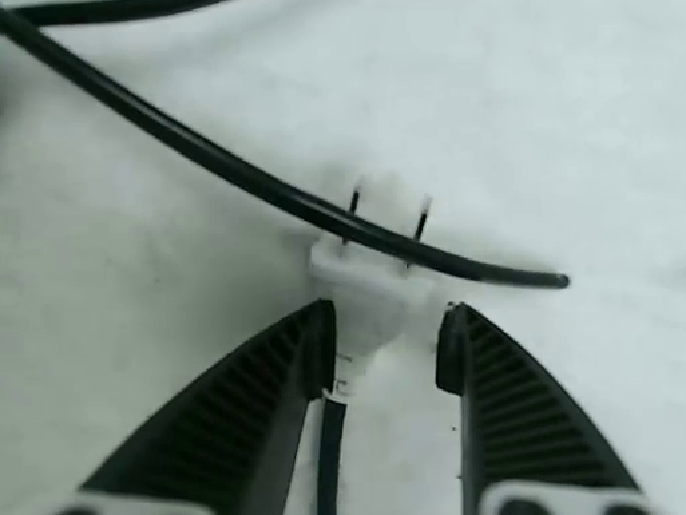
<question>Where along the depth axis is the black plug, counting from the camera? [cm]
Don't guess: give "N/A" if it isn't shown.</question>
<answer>N/A</answer>
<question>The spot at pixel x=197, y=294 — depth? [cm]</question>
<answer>Judging by eye, the spot at pixel x=197, y=294 is 12.8 cm from the camera.</answer>
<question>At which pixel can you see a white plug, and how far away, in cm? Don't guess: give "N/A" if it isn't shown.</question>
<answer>x=367, y=270, 11.9 cm</answer>
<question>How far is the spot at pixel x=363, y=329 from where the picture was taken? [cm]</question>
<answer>The photo places the spot at pixel x=363, y=329 at a depth of 12.5 cm.</answer>
